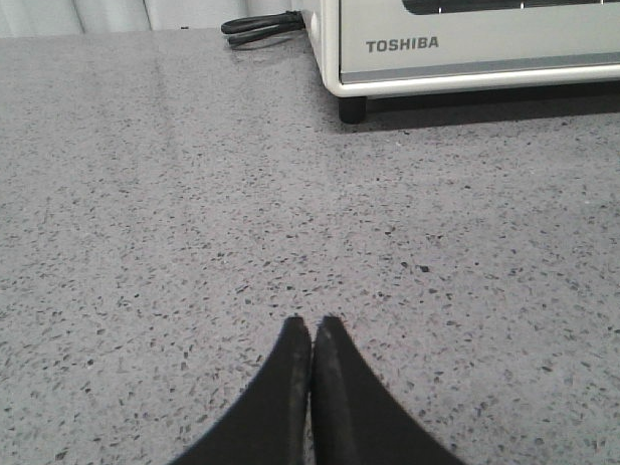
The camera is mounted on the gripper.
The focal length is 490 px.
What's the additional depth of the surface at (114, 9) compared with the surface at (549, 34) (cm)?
28.9
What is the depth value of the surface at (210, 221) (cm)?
24.2
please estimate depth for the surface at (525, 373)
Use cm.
16.1
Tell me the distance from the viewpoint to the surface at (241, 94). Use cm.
37.9
